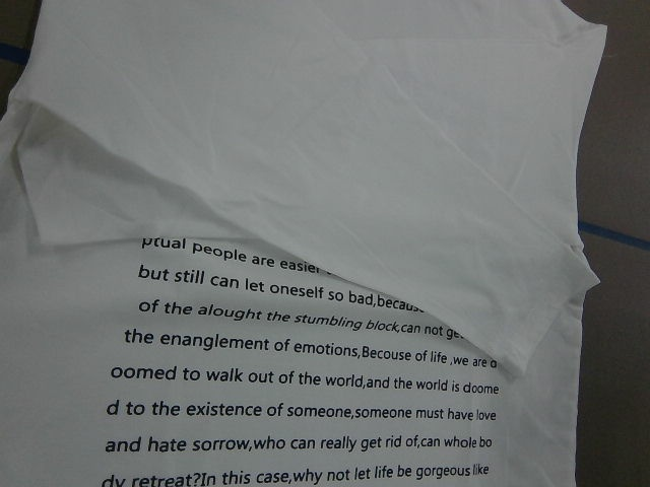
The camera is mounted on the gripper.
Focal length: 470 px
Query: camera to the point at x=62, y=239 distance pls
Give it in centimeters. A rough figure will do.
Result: 29 cm.
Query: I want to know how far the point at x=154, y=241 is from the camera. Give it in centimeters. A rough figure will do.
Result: 31 cm.
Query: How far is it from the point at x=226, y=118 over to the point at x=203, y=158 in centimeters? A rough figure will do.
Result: 4 cm.
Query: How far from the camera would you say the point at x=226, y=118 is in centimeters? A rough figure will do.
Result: 34 cm.
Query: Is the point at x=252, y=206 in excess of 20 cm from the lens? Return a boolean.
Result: True
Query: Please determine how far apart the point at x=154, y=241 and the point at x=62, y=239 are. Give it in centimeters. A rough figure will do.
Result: 5 cm.
